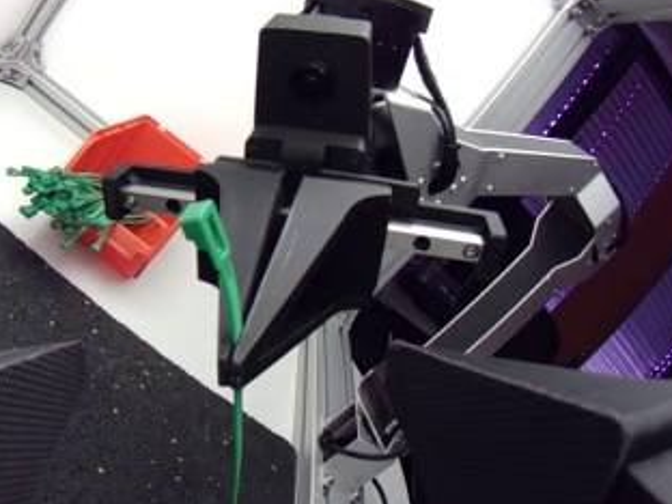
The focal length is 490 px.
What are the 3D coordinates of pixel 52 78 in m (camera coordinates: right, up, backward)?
(-0.493, 0.310, -0.720)

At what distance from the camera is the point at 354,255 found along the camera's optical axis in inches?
7.02

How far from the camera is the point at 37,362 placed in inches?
3.02

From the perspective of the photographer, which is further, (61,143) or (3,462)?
(61,143)

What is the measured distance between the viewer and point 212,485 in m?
0.390

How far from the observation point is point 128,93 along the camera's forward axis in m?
0.746

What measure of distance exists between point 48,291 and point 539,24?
2.776 ft

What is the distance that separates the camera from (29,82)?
69.0 cm

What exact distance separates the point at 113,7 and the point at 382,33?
0.679m

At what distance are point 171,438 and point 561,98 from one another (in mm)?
2872

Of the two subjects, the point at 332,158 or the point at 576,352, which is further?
the point at 576,352

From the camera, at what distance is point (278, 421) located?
56.0cm

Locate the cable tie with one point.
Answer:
[227,278]

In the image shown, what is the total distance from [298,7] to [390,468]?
716mm

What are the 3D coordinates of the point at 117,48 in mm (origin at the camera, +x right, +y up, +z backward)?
(-360, 348, -715)

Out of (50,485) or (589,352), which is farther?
(589,352)

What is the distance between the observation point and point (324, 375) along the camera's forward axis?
0.656 metres

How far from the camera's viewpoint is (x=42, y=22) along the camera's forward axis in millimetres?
658
